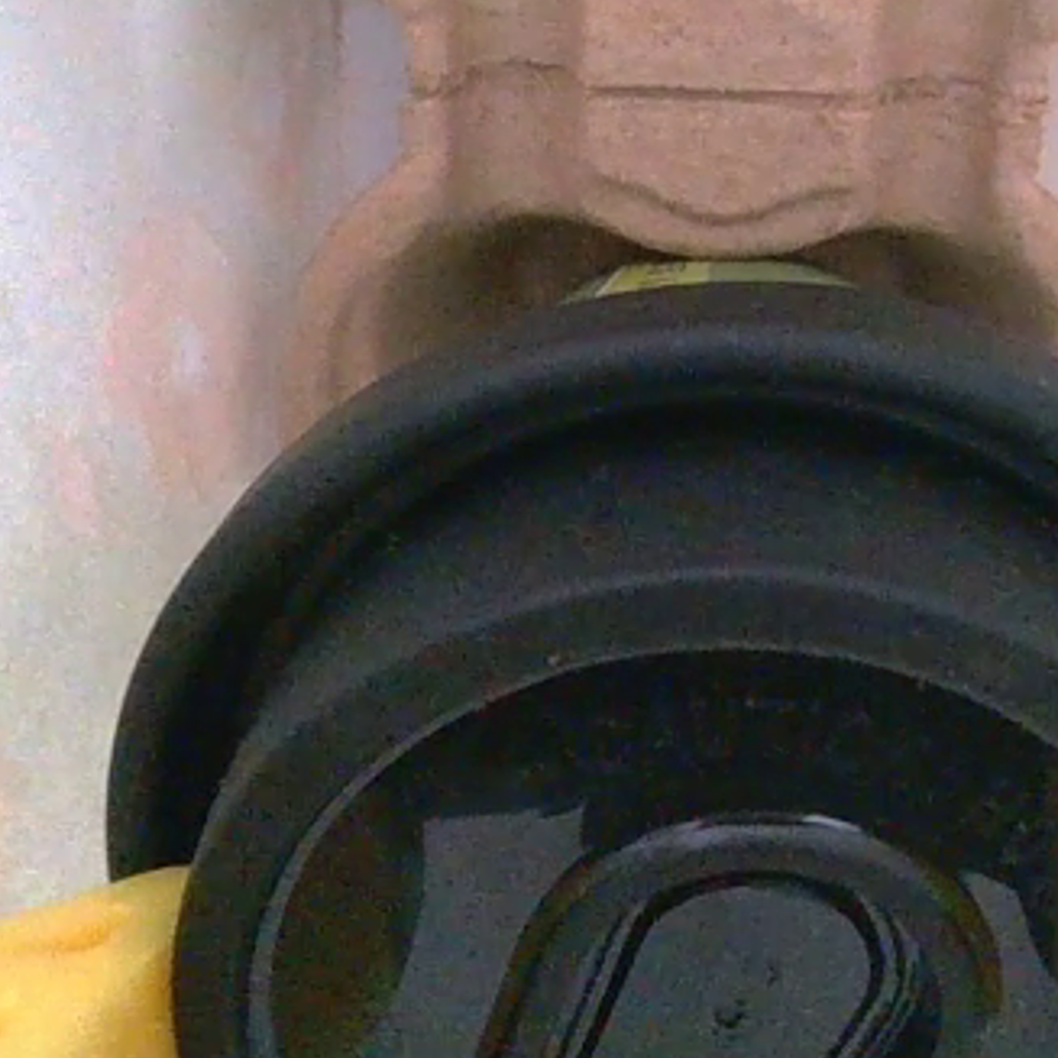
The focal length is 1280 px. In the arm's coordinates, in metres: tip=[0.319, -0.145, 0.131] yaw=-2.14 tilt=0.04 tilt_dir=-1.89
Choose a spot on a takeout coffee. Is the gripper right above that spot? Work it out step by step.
Takeout coffee: at (726, 816)
Where the gripper would land: (725, 933)
Offset right in the picture ≈ 0.000 m
Offset up in the picture ≈ 0.020 m
Picture right, in the arm's axes = (cos(yaw), sin(yaw)) = (cos(-2.14), sin(-2.14)) = (-0.539, -0.842)
Picture up, in the arm's axes = (-sin(yaw), cos(yaw)) = (0.842, -0.539)
Move = offset right × picture right + offset up × picture up = 0.000 × (-0.539, -0.842) + 0.020 × (0.842, -0.539) = (0.017, -0.011) m
Target = tip + move = (0.319, -0.145) + (0.017, -0.011) = (0.336, -0.156) m
Length of the move = √(0.017² + (-0.011)²) = 0.02025 m
Lined up (within 0.02 m)? 0.02025 ≥ 0.02, so no
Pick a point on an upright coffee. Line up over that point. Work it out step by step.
Upright coffee: at (726, 655)
Where the gripper would land: (725, 933)
Offset right in the picture ≈ 0.000 m
Offset up in the picture ≈ 0.031 m
Picture right, in the arm's axes = (cos(yaw), sin(yaw)) = (cos(-2.14), sin(-2.14)) = (-0.539, -0.842)
Picture up, in the arm's axes = (-sin(yaw), cos(yaw)) = (0.842, -0.539)
Move = offset right × picture right + offset up × picture up = 0.000 × (-0.539, -0.842) + 0.031 × (0.842, -0.539) = (0.026, -0.017) m
Target = tip + move = (0.319, -0.145) + (0.026, -0.017) = (0.345, -0.162) m
Length of the move = √(0.026² + (-0.017)²) = 0.031 m
Lined up to begin with (within 0.02 m)? 0.031 ≥ 0.02, so no
